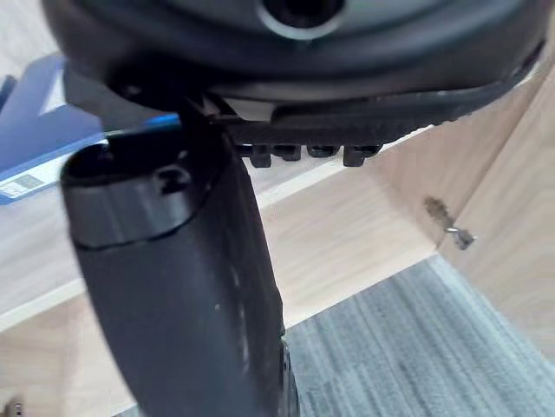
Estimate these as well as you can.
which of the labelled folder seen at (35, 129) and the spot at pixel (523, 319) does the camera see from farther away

the spot at pixel (523, 319)

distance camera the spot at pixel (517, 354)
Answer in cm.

49.5 centimetres

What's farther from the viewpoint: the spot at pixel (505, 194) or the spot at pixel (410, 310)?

the spot at pixel (410, 310)

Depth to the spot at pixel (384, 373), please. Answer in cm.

52.7 centimetres

